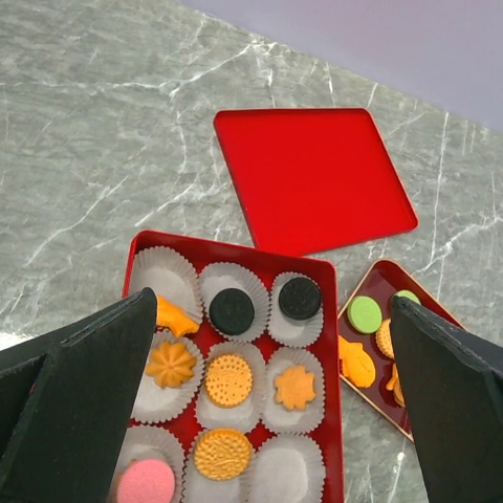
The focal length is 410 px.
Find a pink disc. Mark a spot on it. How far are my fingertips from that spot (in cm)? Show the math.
Where the fingertips would meet: pixel (271, 303), depth ≈ 14.9 cm
Pink disc: pixel (148, 479), depth ≈ 32.1 cm
Ahead = object depth - fingertip depth = 32.1 - 14.9 = 17.2 cm
Right of the fingertips ≈ -10.4 cm
Down from the fingertips ≈ 16.0 cm
Straight-line distance = √(ahead² + right² + down²) = √(17.2² + (-10.4)² + 16.0²) = 25.7 cm
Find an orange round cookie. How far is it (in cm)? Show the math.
Location: (227, 383)
Edges: (228, 354), (228, 407)
Span in pixels = 407 - 354 = 53 px
Real span ≈ 4.7 cm
Distance from the camera = focal length · real span / span in pixels = 410 · 4.7 / 53 = 36.4 cm
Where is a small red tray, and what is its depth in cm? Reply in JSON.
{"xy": [201, 252], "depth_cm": 39.7}
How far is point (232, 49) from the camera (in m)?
0.557
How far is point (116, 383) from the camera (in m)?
0.117
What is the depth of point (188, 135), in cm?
47.9
